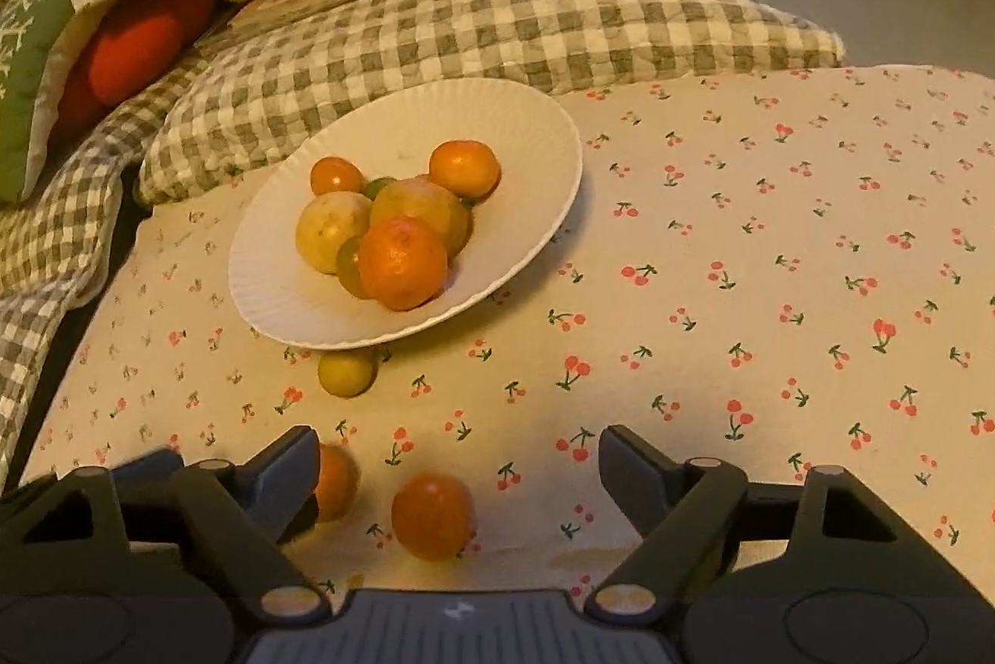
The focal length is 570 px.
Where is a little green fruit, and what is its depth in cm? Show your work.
Pixel: (348, 371)
Opposite edges: (317, 377), (377, 371)
Size in the image = sqrt((377 - 317)^2 + (377 - 371)^2) = 60 px
Actual size: about 3.0 cm
Distance from the camera = focal length * actual size / size in the image = 570 * 3.0 / 60 = 28.5 cm
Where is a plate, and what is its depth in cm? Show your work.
Pixel: (279, 304)
Opposite edges: (236, 308), (571, 118)
Size in the image = sqrt((571 - 236)^2 + (308 - 118)^2) = 385 px
Actual size: about 20.9 cm
Distance from the camera = focal length * actual size / size in the image = 570 * 20.9 / 385 = 30.9 cm
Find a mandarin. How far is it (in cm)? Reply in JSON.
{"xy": [433, 516], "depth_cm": 20.5}
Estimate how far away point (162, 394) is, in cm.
33.3
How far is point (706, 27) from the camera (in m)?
0.340
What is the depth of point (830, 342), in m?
0.219
